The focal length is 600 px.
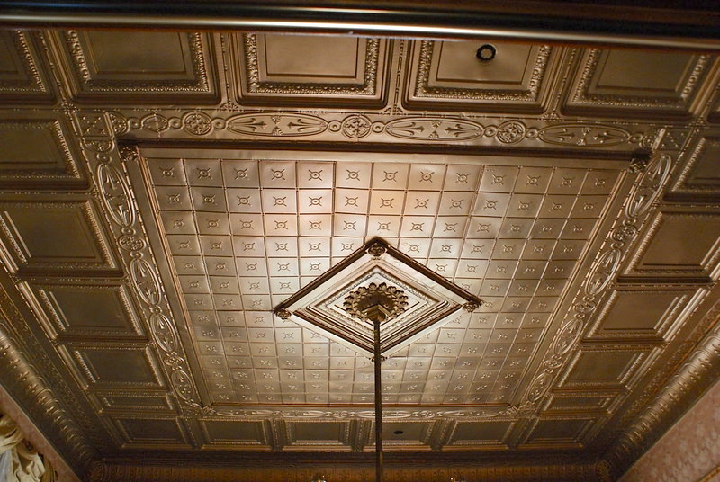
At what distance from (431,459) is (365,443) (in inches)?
29.8

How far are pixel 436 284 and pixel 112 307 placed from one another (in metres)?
2.30

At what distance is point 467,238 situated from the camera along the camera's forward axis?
378 centimetres

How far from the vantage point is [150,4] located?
1.36 meters

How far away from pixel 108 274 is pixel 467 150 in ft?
8.10

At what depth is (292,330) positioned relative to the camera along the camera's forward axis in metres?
4.50

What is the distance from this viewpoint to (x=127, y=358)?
4.76 metres

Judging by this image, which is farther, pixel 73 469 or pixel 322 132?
pixel 73 469

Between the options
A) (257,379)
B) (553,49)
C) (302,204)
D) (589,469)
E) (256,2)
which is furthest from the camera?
(589,469)

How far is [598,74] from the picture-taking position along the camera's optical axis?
9.48ft

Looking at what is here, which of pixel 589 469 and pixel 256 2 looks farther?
pixel 589 469

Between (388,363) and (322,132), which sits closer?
(322,132)

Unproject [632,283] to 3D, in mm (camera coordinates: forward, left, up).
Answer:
(4176, -1908, -300)

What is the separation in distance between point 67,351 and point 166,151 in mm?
2328

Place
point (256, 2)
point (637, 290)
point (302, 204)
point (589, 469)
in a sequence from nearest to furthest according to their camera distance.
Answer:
point (256, 2) < point (302, 204) < point (637, 290) < point (589, 469)

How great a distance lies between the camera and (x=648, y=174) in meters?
3.40

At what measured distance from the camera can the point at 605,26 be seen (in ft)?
4.52

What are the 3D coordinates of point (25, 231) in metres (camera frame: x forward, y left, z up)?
(3.62, 2.03, 0.06)

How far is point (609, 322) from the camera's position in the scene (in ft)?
14.9

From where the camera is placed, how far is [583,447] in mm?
6223

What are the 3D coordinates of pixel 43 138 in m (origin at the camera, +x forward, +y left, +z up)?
(3.10, 1.64, 0.53)

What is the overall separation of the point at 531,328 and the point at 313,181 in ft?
7.37

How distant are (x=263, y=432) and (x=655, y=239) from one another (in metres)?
4.02
